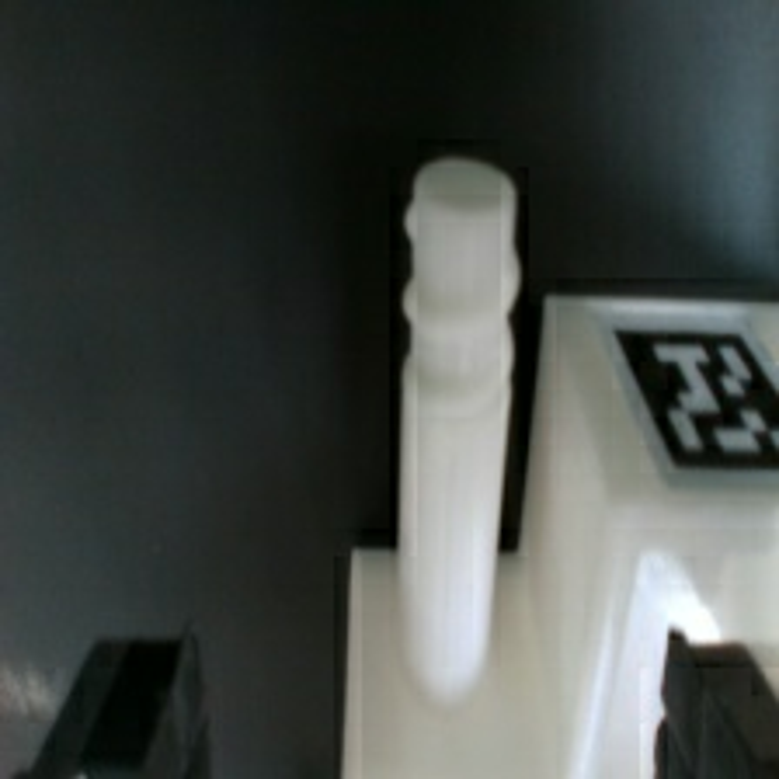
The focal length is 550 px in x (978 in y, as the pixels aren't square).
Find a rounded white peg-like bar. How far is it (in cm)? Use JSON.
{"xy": [464, 384], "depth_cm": 7.1}
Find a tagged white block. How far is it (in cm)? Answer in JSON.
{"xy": [662, 401], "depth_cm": 7.6}
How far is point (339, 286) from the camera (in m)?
0.089
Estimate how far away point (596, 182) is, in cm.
8.4
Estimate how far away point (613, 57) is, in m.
0.079
